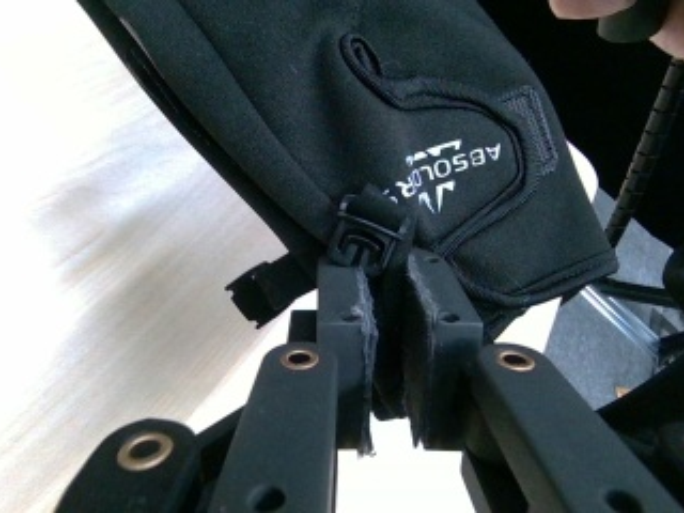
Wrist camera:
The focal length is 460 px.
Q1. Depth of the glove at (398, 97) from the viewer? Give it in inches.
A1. 3.8

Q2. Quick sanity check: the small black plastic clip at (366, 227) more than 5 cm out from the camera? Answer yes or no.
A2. yes

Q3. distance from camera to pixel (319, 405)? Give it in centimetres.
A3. 6.1

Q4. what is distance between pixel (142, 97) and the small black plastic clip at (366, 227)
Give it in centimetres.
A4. 21.2

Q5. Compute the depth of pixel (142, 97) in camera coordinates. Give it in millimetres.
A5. 245

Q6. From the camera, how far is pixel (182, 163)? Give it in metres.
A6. 0.239

